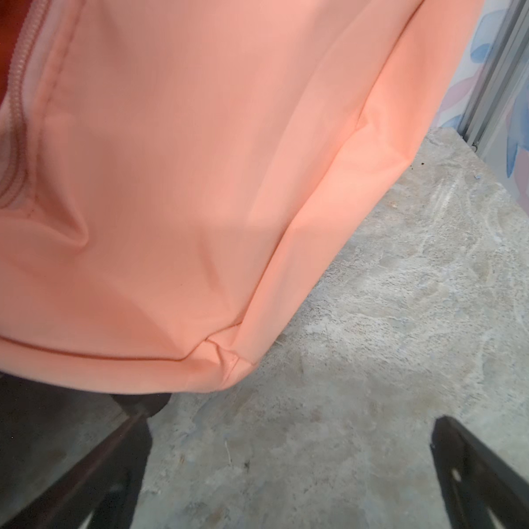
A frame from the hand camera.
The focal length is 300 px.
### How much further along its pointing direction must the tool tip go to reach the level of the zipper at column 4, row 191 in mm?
About 37 millimeters along the axis.

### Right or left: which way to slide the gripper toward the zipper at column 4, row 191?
I'd say left.

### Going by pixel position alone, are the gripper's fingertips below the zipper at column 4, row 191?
Yes.

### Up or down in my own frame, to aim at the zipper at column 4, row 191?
Up from the camera's view.

